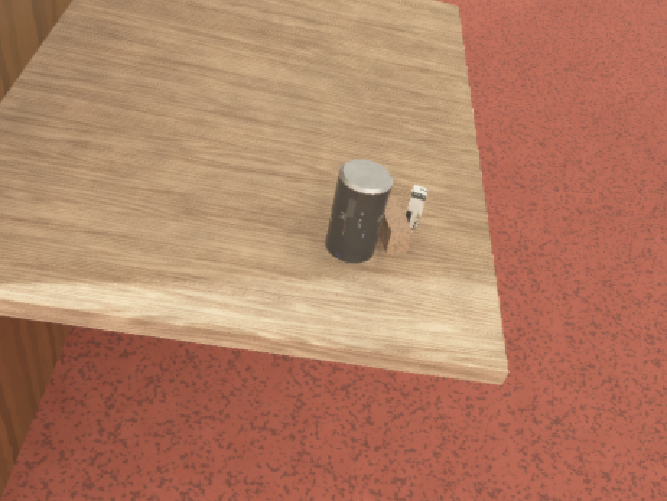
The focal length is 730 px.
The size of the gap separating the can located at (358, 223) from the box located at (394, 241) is 0.014 m.
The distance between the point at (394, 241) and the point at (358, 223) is 0.084 m.
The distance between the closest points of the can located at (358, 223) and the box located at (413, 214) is 0.065 m.
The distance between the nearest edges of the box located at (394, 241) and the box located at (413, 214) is 0.011 m.
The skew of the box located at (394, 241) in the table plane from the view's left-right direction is 78°.
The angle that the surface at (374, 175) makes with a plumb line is 90°.
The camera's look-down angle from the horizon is 41°.
